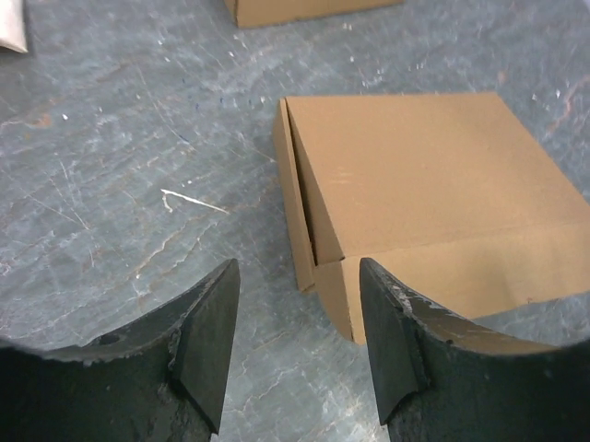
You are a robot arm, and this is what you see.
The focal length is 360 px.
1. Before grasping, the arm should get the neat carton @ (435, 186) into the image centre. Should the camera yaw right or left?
right
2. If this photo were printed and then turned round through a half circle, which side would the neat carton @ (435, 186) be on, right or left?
left
